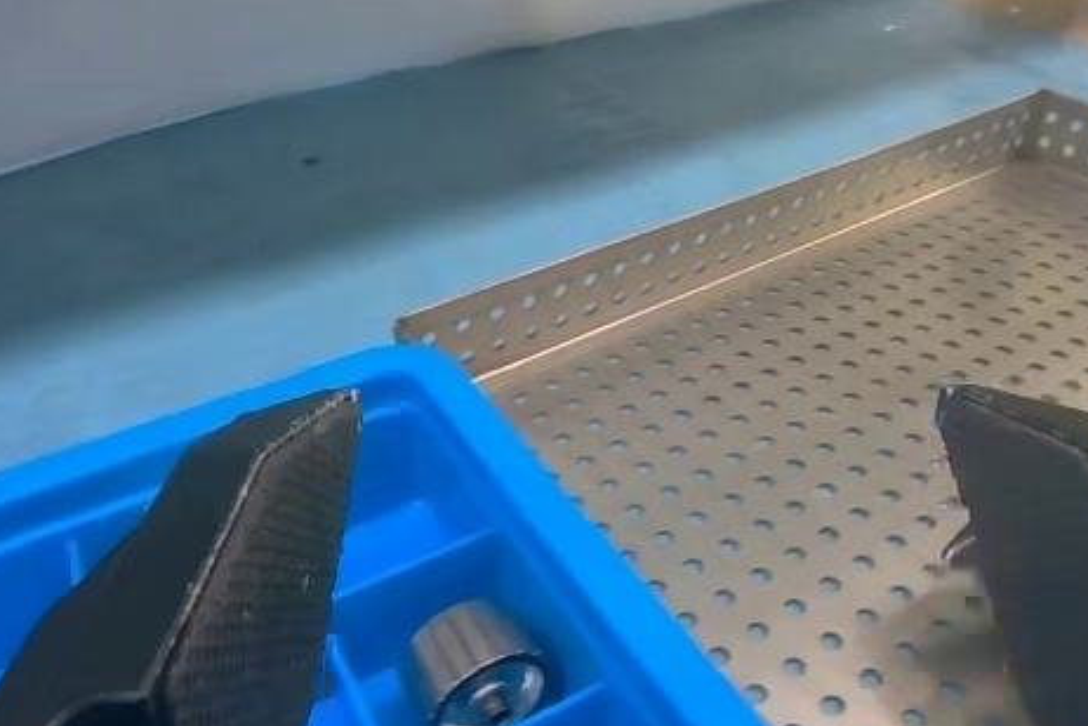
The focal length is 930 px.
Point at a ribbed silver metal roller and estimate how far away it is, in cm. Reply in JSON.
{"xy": [481, 675], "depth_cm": 21.9}
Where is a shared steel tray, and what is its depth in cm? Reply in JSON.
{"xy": [726, 373], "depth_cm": 37.3}
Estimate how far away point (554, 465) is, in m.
0.332
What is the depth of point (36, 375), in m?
0.391
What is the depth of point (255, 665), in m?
0.074
